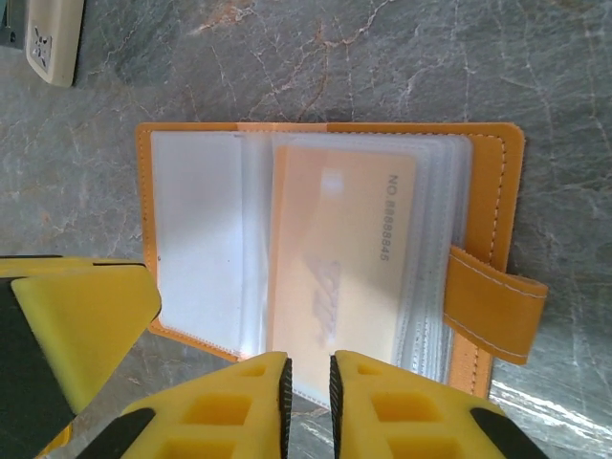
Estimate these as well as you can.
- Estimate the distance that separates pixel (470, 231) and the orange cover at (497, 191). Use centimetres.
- 1.3 centimetres
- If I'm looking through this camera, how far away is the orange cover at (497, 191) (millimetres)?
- 98 millimetres
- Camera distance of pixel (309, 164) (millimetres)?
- 122 millimetres
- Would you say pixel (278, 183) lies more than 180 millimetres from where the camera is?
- no
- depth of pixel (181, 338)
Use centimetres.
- 19.0 centimetres
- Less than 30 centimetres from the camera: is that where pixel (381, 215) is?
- yes
